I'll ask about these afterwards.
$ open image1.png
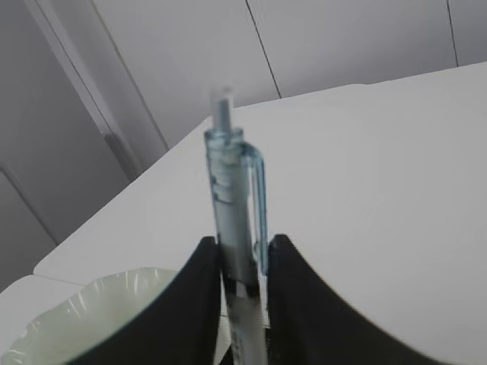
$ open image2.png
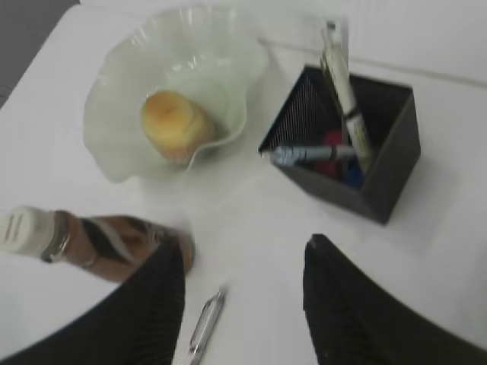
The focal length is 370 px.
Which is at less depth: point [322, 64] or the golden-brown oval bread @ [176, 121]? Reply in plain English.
Point [322, 64] is nearer.
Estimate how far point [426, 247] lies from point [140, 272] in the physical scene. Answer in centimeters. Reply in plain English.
My estimate is 24.7 cm.
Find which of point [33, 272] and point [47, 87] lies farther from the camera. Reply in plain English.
That would be point [47, 87].
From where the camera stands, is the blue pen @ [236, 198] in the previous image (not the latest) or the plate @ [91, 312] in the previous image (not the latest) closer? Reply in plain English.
The blue pen is nearer the lens.
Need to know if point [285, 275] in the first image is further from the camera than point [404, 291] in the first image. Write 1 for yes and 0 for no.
0
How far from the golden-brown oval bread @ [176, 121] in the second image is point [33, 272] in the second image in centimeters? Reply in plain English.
Best guess: 28.8 cm.
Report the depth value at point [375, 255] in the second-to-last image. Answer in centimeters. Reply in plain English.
It's 36.8 cm away.
